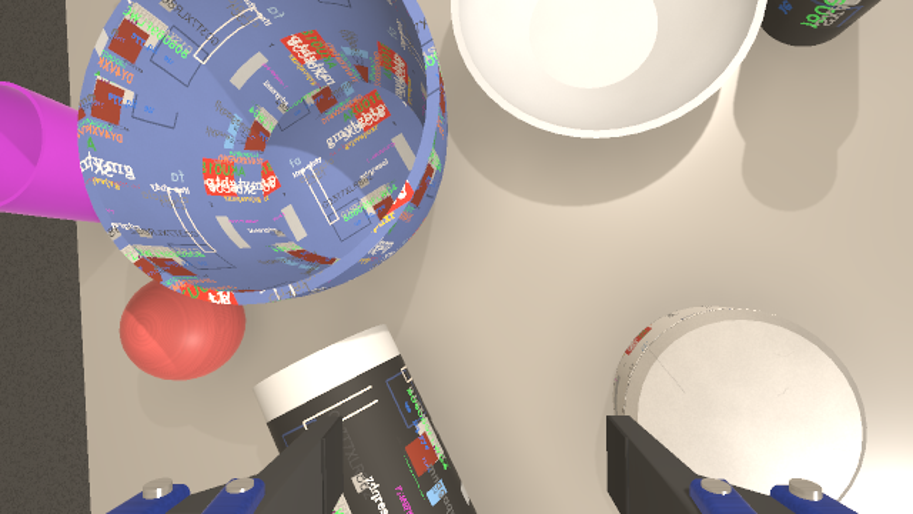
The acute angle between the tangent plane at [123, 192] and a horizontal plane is 86°.
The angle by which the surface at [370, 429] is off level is 35°.
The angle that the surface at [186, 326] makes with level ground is 39°.
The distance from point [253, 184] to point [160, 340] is 8.8 centimeters.
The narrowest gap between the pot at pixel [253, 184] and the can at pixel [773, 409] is 10.3 centimeters.
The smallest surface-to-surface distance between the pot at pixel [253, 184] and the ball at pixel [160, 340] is 2.0 centimeters.
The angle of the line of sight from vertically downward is 10°.
